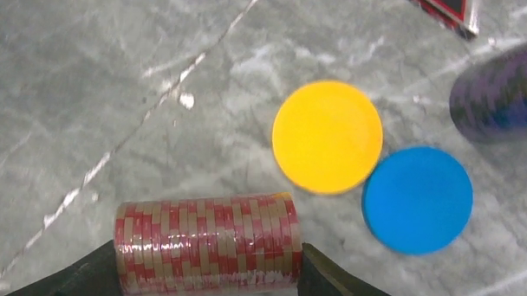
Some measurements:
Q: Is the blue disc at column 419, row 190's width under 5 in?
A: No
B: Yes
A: B
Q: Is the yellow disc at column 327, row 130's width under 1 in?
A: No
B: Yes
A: A
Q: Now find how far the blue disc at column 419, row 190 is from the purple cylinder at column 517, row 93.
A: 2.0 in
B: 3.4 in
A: A
